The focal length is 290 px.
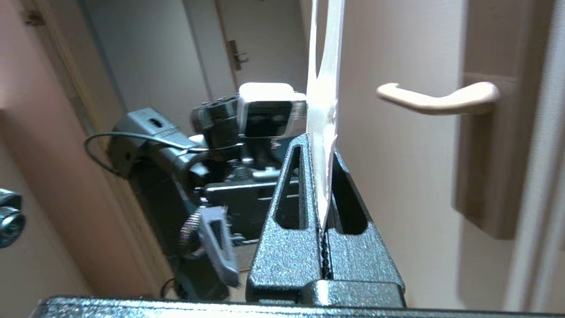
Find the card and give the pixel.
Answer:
[324,111]

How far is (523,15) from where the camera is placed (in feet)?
0.700

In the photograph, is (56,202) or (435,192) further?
(56,202)

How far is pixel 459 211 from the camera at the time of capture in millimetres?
356

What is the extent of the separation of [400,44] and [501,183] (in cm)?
26.3

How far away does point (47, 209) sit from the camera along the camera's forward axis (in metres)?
1.222

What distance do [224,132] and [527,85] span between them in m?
0.279

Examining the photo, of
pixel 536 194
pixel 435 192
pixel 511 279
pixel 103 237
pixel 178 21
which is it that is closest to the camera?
pixel 536 194

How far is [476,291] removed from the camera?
389mm

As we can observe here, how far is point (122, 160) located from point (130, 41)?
7.623 ft

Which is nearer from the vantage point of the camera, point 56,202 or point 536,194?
point 536,194

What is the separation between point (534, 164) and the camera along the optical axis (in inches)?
9.99

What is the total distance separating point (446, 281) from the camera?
46.4 centimetres

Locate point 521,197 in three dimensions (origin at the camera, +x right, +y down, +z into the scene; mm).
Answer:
(232, 34, 274)

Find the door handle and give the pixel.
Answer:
(436, 100)

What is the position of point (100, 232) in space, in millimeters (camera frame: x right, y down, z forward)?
(-832, 315, 1286)

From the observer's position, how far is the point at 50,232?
1.249 metres

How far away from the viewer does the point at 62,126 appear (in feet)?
3.566

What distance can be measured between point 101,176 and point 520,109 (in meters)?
1.345
